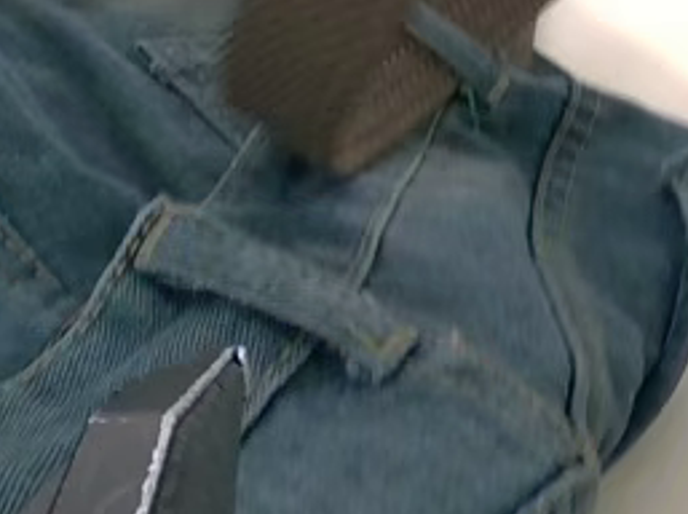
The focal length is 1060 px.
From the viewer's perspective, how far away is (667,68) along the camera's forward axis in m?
0.452

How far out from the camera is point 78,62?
0.258 meters

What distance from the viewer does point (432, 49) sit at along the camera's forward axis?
30.2 centimetres

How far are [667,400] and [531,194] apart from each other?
0.065 m

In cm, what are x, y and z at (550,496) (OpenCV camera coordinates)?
(3.4, 3.9, 17.2)

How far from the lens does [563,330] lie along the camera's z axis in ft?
0.695

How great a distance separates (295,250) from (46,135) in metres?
0.062

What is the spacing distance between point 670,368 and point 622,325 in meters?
0.021

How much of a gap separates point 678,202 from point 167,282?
172 mm

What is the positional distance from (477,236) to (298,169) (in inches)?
1.72

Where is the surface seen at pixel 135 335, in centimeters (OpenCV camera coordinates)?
(-3.6, 1.4, 18.6)

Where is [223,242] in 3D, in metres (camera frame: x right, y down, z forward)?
(-0.022, -0.003, 0.191)

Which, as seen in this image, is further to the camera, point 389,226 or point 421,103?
point 421,103

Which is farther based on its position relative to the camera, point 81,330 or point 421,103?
point 421,103

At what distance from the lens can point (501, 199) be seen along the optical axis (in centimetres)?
25.7

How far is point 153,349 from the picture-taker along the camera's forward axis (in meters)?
0.183

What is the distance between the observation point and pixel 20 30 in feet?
0.838

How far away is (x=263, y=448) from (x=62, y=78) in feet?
0.394

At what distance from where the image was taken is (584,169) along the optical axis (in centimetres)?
29.6

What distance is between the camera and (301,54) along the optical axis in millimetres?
216

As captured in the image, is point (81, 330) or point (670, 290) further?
point (670, 290)
